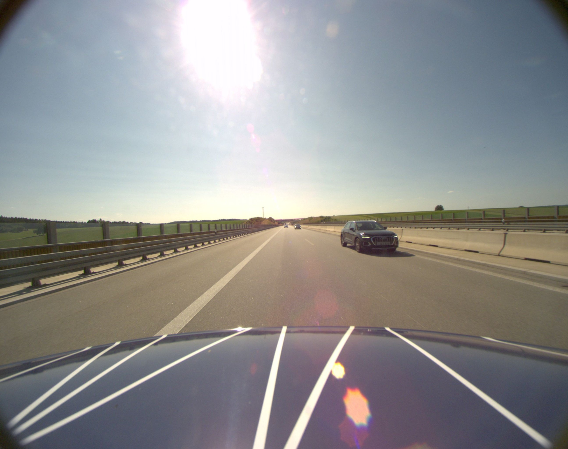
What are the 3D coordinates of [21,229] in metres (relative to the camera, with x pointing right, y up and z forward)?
(-7.93, -0.10, 5.99)

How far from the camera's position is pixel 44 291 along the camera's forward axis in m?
5.31

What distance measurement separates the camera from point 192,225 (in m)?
16.8

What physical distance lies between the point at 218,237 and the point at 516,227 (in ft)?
89.1

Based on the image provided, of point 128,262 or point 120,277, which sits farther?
point 128,262

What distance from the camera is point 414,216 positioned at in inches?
1355

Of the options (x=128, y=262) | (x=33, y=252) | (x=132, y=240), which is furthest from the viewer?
(x=132, y=240)

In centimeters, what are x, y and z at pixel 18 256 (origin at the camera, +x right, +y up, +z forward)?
(-774, -85, 578)

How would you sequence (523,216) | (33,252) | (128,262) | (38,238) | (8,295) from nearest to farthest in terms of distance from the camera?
(8,295) → (33,252) → (38,238) → (128,262) → (523,216)

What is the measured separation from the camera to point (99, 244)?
816 cm

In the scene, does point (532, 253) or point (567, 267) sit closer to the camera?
point (567, 267)

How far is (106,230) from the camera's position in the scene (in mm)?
8719

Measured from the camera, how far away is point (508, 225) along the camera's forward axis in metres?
18.8

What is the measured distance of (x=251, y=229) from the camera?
38454 mm

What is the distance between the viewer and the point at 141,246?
9.10m

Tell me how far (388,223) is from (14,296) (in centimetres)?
4571

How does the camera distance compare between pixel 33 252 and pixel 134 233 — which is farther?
pixel 134 233

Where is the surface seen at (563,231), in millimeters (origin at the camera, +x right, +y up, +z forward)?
(22381, -409, 16062)

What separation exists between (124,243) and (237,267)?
243 inches

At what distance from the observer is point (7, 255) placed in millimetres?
5519

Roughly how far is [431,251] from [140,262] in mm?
13519

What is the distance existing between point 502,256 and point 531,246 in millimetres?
824

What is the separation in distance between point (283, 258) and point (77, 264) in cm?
726
